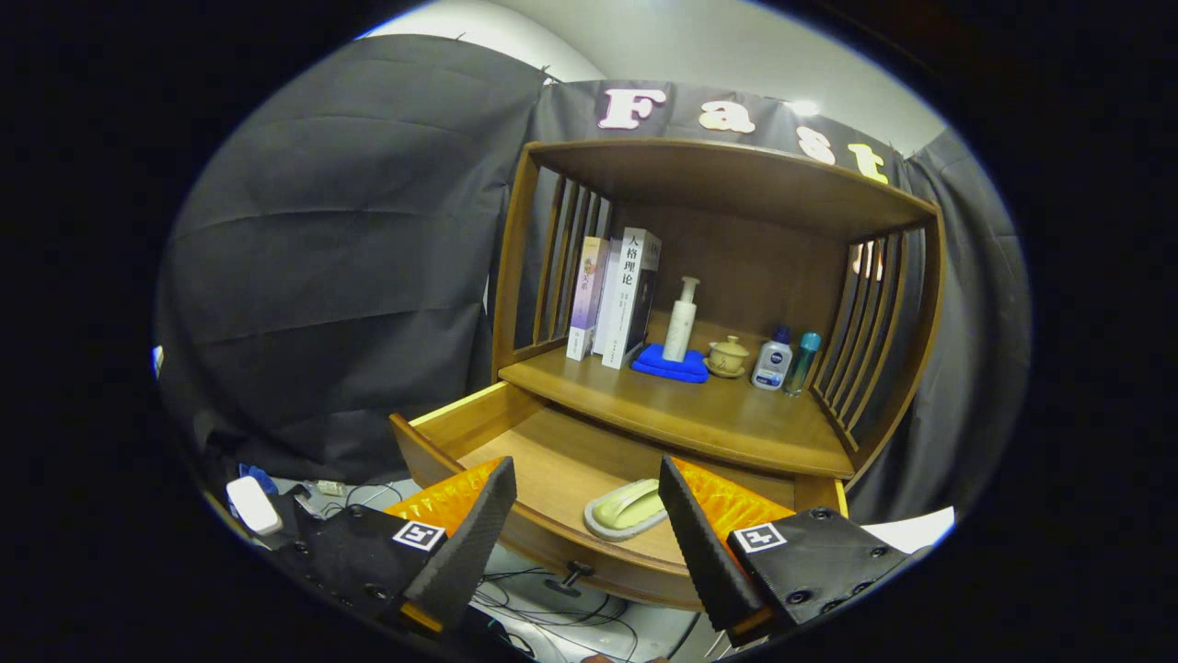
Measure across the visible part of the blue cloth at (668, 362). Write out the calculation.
Real size ~ 12.0 cm
Opposite edges: (637, 356), (706, 369)
Size in the image = sqrt((706 - 637)**2 + (369 - 356)**2) = 70 px
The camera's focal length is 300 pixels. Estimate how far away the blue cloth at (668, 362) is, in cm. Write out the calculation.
Depth = focal length * real size / size in the image = 300 * 12.0 / 70 = 51.4 cm
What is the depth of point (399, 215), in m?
0.65
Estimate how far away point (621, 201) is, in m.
0.60
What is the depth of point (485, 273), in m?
0.92
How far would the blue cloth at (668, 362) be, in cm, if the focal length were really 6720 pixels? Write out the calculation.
Depth = focal length * real size / size in the image = 6720 * 12.0 / 70 = 1152.0 cm
